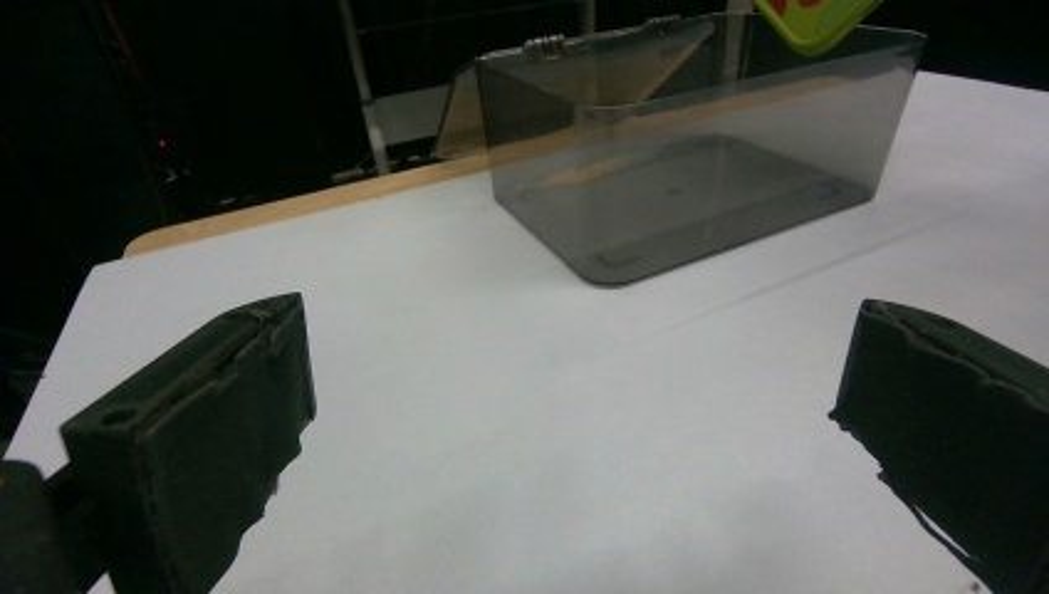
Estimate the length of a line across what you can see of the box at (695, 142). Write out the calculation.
Real size ≈ 25.4 cm
Endpoints: (494, 176), (901, 108)
Size in the image = √((901 − 494)² + (176 − 108)²) = 413 px
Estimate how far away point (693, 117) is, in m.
0.258
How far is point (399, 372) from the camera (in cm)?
25.4
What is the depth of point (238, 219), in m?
0.464
